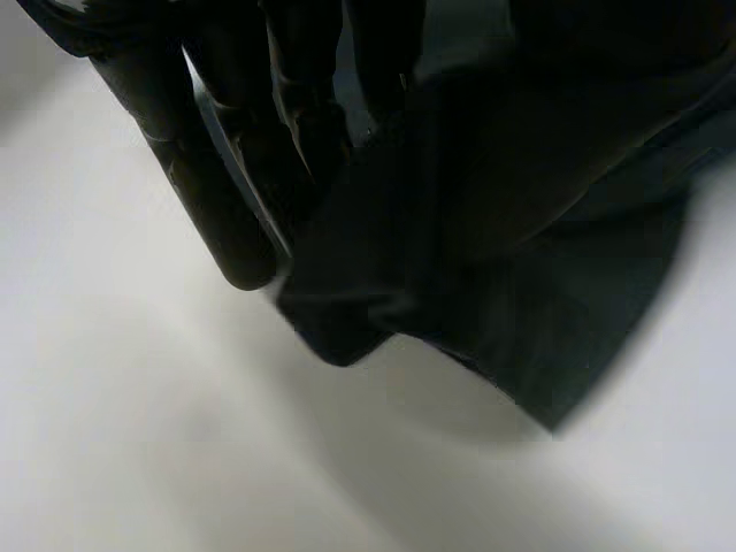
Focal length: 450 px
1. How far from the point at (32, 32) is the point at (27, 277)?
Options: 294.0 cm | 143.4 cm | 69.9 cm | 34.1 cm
34.1 cm
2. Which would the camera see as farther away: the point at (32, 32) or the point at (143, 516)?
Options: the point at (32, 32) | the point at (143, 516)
the point at (32, 32)
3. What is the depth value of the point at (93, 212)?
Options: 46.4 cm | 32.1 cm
46.4 cm
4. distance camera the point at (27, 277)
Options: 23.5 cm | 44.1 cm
44.1 cm
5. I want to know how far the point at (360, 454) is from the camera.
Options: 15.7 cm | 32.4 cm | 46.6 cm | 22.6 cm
32.4 cm
